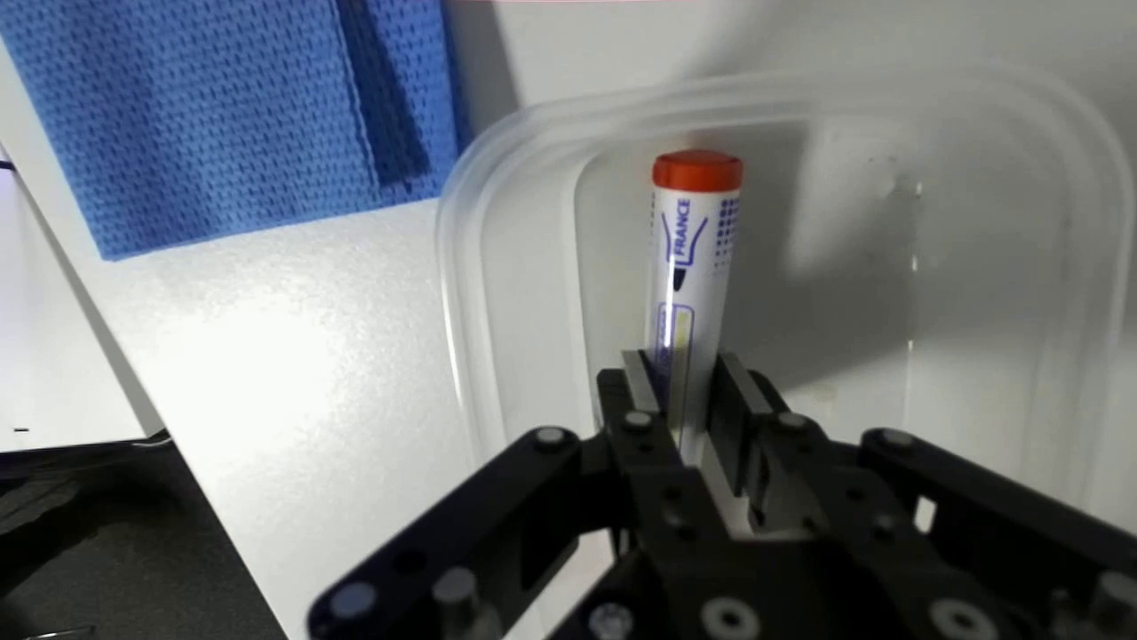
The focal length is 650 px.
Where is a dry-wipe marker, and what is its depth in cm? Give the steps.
Pixel: (696, 176)
Endpoints: (648, 302), (723, 310)
Apparent size = √((723 - 648)² + (310 - 302)²) = 75 px
Real size ≈ 1.7 cm
Distance from the camera = focal length · real size / apparent size = 650 · 1.7 / 75 = 14.7 cm
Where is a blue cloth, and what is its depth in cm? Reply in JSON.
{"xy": [246, 114], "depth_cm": 18.0}
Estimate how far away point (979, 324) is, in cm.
16.4
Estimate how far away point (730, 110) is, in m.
0.159
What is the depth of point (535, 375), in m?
0.201
